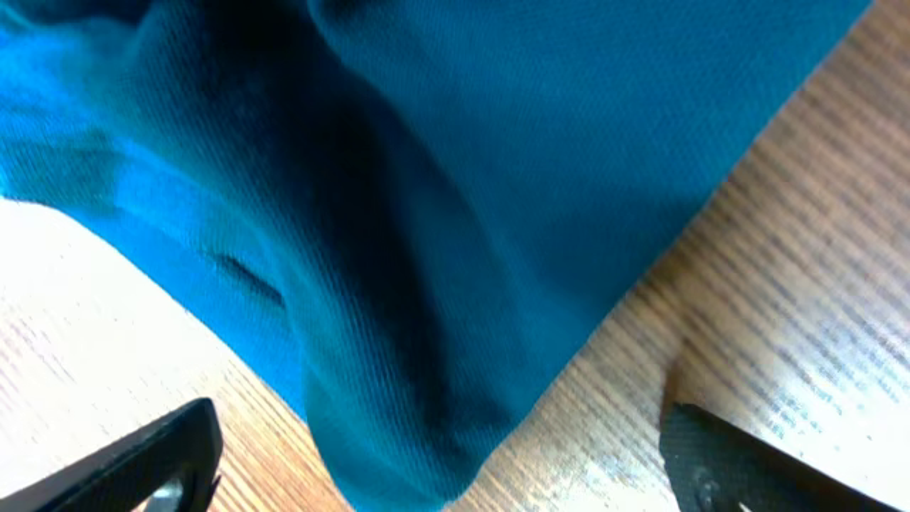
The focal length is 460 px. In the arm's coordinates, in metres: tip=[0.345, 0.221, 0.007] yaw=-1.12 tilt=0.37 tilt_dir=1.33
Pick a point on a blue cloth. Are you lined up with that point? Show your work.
Blue cloth: pixel (395, 177)
Going straight down, the gripper lands at: (460, 405)
Offset right in the picture ≈ -0.017 m
Offset up in the picture ≈ 0.049 m
Picture right, in the arm's axes = (cos(yaw), sin(yaw)) = (cos(-1.12), sin(-1.12)) = (0.436, -0.900)
Picture up, in the arm's axes = (-sin(yaw), cos(yaw)) = (0.900, 0.436)
Move = offset right · picture right + offset up · picture up = -0.017 · (0.436, -0.900) + 0.049 · (0.900, 0.436) = (0.037, 0.037) m
Goal = tip + move = (0.345, 0.221) + (0.037, 0.037) = (0.382, 0.258) m
Length of the move = √(0.037² + 0.037²) = 0.052 m
Lined up (within 0.02 m)? 0.052 ≥ 0.02, so no
